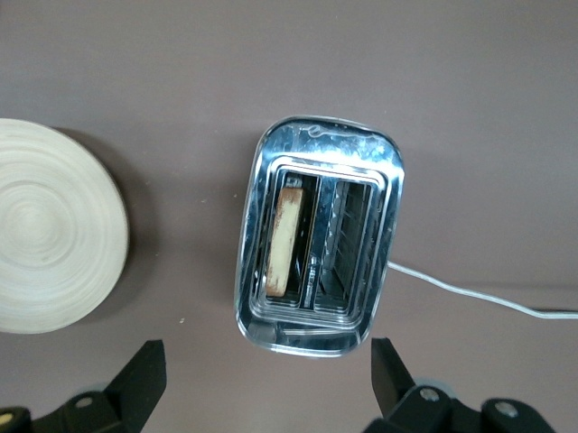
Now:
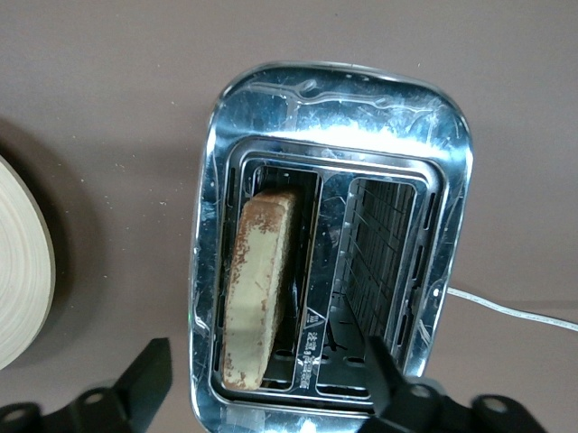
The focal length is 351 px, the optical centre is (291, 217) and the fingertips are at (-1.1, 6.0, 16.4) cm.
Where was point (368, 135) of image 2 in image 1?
[346, 157]
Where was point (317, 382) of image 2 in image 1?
[314, 303]
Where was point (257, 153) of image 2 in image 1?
[286, 165]
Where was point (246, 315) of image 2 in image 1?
[281, 245]
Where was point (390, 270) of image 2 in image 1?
[359, 237]
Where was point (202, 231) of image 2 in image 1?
[252, 207]
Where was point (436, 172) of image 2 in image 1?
[384, 178]
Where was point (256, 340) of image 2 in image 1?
[286, 259]
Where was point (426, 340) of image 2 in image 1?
[379, 277]
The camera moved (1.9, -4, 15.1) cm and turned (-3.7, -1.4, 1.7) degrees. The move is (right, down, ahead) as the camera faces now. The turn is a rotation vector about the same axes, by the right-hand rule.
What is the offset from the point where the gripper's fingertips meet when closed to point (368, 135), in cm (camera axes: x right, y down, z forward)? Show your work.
Match in image 1: (346, 157)
Lens distortion: small
With the camera's turn undone = (346, 157) rotated by (3.7, 1.4, -1.7) degrees = (353, 131)
Disparity in x = 353 - 368 = -15 px
Pixels from centre = 353 - 291 = 62 px
Depth = (focal length * move right - pixels from centre * move ahead) / disparity = (351 * 1.9 - 62 * 15.1) / (-15) = (666.9 - 936.2) / (-15) = -269.3 / (-15) = 18.0 cm
Right of the camera = (x - centre x) * depth / focal length = (368 - 291) * 18.0 / 351 = 3.9 cm
Down from the camera = (y - centre y) * depth / focal length = (135 - 217) * 18.0 / 351 = -4.2 cm
From the fingertips = (right, down, depth) - fingertips = (3.9, -4.2, 18.0) - (-1.1, 6.0, 16.4) = (5.0, -10.2, 1.6) cm
Between the fingers? no
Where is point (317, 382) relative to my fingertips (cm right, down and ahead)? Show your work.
Match in image 1: (314, 303)
Lens distortion: small
With the camera's turn undone = (314, 303) rotated by (3.7, 1.4, -1.7) degrees = (324, 279)
Disparity in y = 279 - 382 = -103 px
Pixels from centre = 279 - 217 = 62 px
Depth = (focal length * move down - pixels from centre * move ahead) / disparity = (351 * (-4) - 62 * 15.1) / (-103) = (-1404 - 936.2) / (-103) = -2340.2 / (-103) = 22.7 cm
Right of the camera = (x - centre x) * depth / focal length = (317 - 291) * 22.7 / 351 = 1.7 cm
Down from the camera = (y - centre y) * depth / focal length = (382 - 217) * 22.7 / 351 = 10.7 cm
From the fingertips = (right, down, depth) - fingertips = (1.7, 10.7, 22.7) - (-1.1, 6.0, 16.4) = (2.8, 4.7, 6.3) cm
Between the fingers? no
